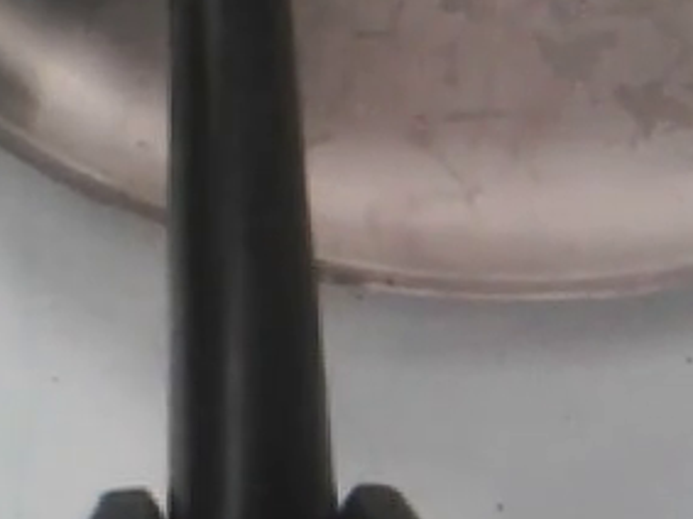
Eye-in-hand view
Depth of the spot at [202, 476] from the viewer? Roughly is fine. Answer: Depth: 12 cm.
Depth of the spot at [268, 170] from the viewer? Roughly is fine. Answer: Depth: 13 cm.
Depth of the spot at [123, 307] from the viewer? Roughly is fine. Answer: Depth: 19 cm.
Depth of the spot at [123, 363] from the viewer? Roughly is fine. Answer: Depth: 18 cm.
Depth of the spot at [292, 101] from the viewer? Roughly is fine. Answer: Depth: 14 cm.
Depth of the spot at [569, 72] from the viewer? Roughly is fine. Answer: Depth: 20 cm.
